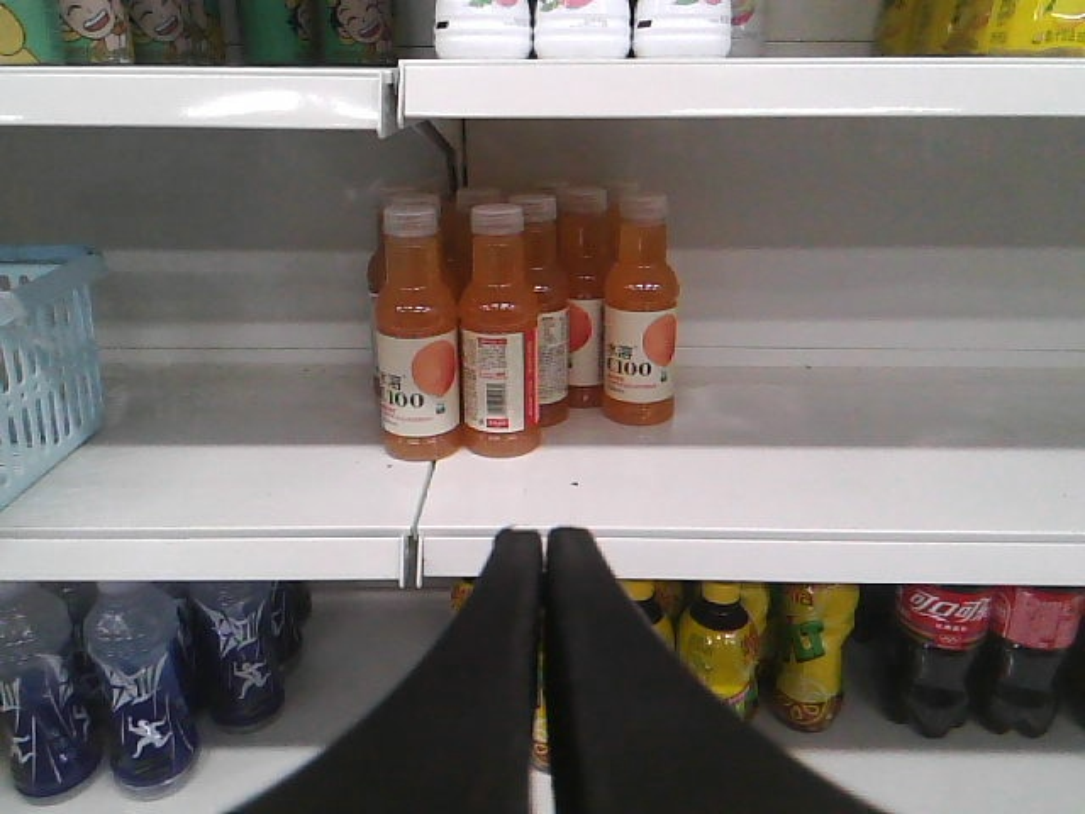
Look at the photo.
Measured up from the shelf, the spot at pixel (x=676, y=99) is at 11.0 in.
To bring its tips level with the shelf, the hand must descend 9.2 in.
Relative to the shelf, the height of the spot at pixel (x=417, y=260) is 6.3 in.
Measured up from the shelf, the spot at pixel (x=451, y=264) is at 5.8 in.
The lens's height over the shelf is 12.0 in.
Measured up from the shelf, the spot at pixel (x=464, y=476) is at 0.0 in.
